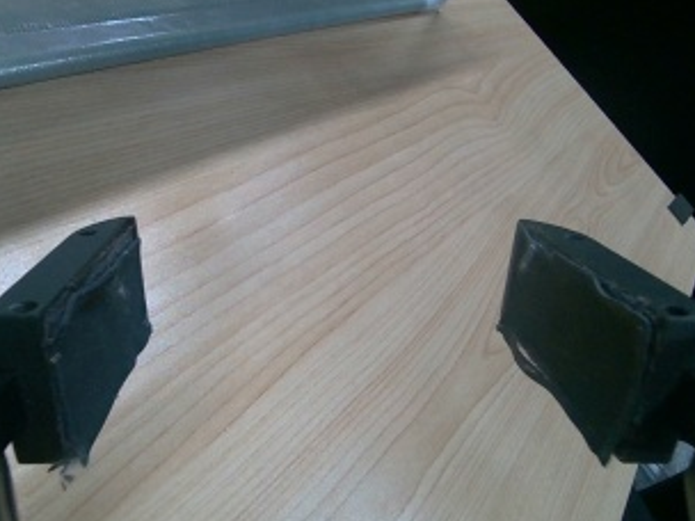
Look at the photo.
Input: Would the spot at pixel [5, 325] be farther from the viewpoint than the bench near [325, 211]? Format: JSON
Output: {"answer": false}
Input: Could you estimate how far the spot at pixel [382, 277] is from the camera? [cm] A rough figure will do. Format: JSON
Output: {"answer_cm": 24}
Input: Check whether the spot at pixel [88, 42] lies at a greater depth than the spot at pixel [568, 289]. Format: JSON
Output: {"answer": true}
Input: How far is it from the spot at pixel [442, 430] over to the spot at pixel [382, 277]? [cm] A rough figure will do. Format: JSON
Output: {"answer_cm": 7}
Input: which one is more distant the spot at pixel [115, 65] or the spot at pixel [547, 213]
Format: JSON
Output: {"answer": "spot at pixel [547, 213]"}
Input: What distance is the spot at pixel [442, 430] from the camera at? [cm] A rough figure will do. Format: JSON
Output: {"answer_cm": 21}
